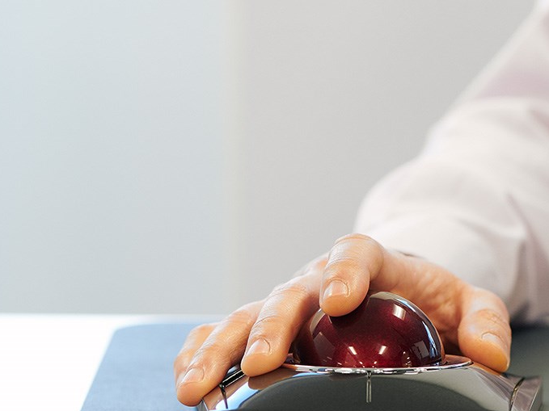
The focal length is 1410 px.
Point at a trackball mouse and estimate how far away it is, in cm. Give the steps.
Location: (373, 400)
Edges: (198, 406), (538, 397)
Span in pixels = sqrt((538 - 198)^2 + (406 - 397)^2) = 340 px
Real span ≈ 12.4 cm
Depth = focal length * real span / span in pixels = 1410 * 12.4 / 340 = 51.4 cm
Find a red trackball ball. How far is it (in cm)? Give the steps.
Location: (371, 337)
Edges: (294, 342), (436, 333)
Span in pixels = sqrt((436 - 294)^2 + (342 - 333)^2) = 142 px
Real span ≈ 5.7 cm
Depth = focal length * real span / span in pixels = 1410 * 5.7 / 142 = 56.6 cm
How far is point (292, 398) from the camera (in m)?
0.51
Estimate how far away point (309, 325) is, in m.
0.58
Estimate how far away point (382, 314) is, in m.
0.57
